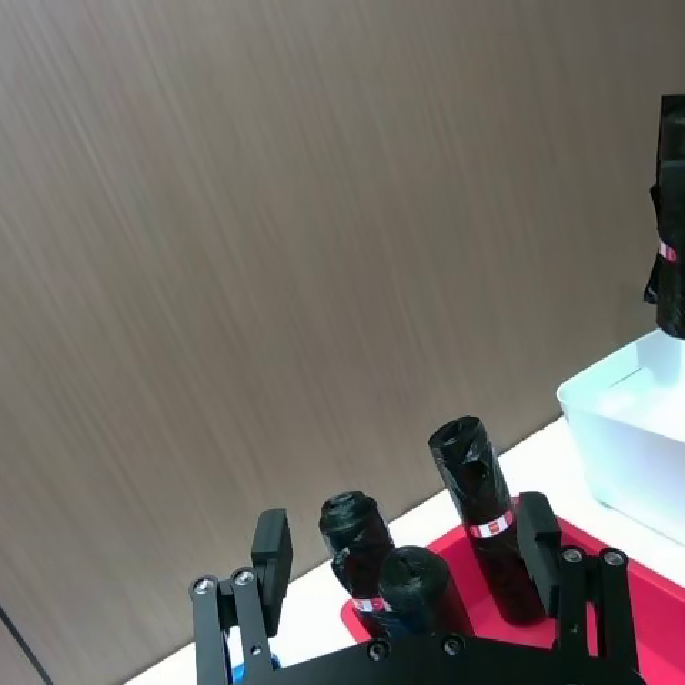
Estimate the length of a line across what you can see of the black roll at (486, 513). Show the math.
True span: about 16.2 cm
Endpoints: (451, 423), (530, 621)
Span in the image = sqrt((530 - 451)^2 + (621 - 423)^2) = 213 px
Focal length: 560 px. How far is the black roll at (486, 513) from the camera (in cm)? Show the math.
Distance from the camera = focal length * true span / span in the image = 560 * 16.2 / 213 = 42.6 cm
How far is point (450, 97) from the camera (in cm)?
57.9
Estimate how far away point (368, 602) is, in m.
0.373
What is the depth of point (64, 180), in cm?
44.3
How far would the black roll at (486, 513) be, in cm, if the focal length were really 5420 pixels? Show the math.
Distance from the camera = focal length * true span / span in the image = 5420 * 16.2 / 213 = 412.2 cm
